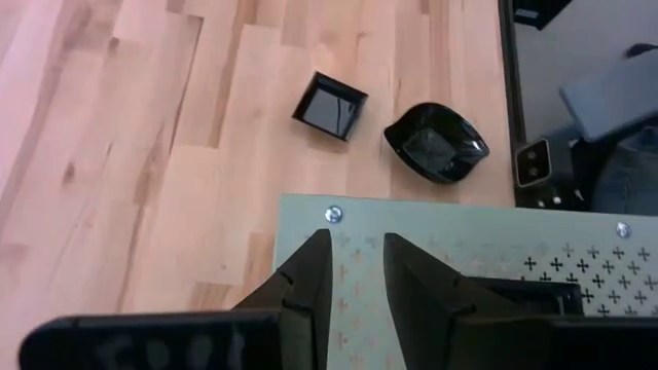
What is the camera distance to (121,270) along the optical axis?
0.288 metres

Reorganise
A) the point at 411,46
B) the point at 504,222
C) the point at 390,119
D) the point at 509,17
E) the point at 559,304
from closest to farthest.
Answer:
the point at 559,304
the point at 504,222
the point at 390,119
the point at 411,46
the point at 509,17

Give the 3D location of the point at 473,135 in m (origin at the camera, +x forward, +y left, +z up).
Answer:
(0.344, -0.147, 0.055)

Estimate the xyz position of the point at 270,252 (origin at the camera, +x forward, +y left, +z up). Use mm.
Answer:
(310, 57, -60)

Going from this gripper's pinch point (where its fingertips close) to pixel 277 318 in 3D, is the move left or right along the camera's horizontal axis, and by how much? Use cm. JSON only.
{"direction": "left", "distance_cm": 1.6}

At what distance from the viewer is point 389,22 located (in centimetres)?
40.6

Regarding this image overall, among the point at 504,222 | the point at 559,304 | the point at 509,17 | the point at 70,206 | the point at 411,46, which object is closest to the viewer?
the point at 559,304

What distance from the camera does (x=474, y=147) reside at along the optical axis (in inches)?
13.44

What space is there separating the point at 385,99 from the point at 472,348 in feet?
1.133

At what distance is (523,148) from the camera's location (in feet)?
1.158

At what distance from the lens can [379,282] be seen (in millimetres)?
165

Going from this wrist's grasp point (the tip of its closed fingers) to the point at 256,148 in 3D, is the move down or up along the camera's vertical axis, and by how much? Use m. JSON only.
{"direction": "up", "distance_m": 0.059}

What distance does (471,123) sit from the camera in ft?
1.244

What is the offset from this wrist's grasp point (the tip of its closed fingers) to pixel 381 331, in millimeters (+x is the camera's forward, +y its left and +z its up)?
(48, -14, -49)

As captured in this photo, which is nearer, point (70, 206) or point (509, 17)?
point (70, 206)

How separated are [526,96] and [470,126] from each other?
12.4cm

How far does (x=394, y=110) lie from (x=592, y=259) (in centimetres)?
23.8

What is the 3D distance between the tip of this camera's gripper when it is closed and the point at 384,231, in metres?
0.066

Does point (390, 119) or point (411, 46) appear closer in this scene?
point (390, 119)

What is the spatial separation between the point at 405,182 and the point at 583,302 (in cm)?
19.3

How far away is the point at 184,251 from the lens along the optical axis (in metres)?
0.300

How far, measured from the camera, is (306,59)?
37.5cm

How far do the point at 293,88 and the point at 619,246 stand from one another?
30.4cm

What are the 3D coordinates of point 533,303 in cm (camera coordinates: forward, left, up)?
(15.7, -9.6, -5.5)

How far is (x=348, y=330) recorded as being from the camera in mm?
156

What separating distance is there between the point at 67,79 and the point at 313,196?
31.9 centimetres
